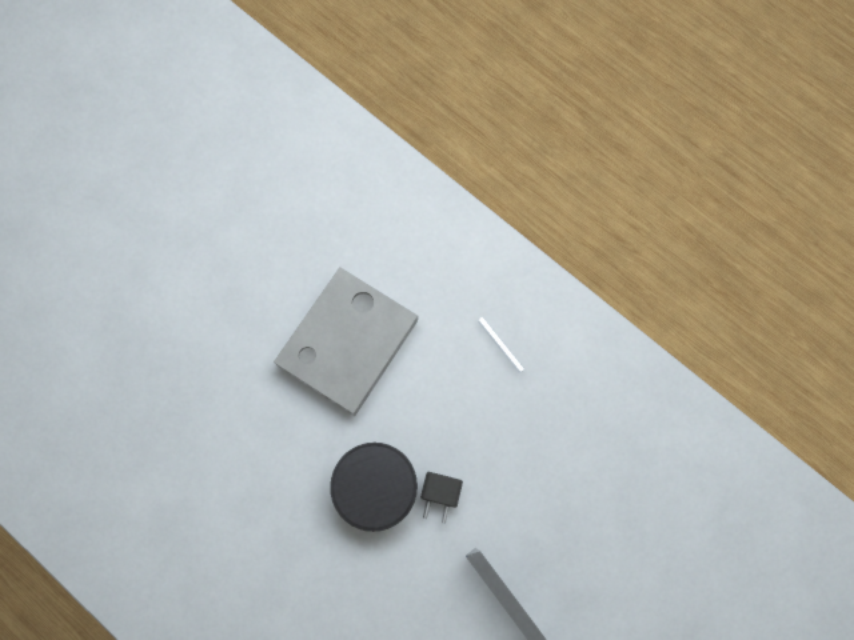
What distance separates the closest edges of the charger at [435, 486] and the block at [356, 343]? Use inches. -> 3.7
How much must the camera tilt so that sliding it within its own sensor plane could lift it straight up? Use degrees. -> 77
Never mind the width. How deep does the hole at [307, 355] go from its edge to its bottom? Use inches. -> 0.2
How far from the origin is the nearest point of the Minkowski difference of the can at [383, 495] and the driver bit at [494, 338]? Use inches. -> 5.8
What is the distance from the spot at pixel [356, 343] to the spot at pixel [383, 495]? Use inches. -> 6.1
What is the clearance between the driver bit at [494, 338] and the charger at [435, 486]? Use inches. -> 5.0
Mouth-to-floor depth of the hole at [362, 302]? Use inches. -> 0.3
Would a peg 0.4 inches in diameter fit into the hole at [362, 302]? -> yes
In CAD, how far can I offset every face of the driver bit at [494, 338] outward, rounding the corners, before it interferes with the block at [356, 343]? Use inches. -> 2.5
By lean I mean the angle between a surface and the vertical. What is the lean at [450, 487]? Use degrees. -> 89
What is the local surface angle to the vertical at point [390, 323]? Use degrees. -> 90
